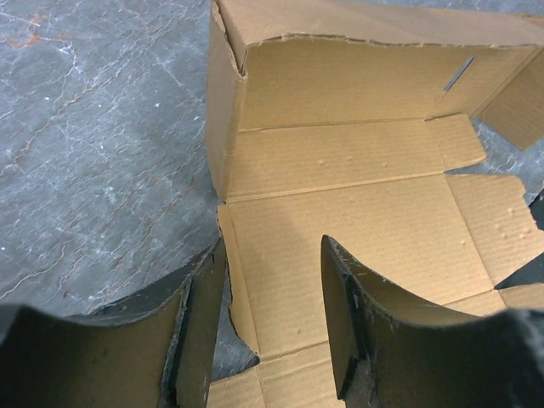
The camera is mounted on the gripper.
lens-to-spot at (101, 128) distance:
0.20 m
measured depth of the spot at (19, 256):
0.17 m
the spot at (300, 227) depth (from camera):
0.21 m
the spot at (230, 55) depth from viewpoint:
0.13 m
